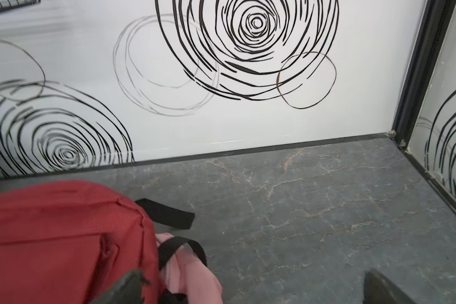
<question>Are my finger tips less than 300 mm off from the red fabric at pixel column 32, row 249?
[A] Yes [B] No</question>
<answer>[A]</answer>
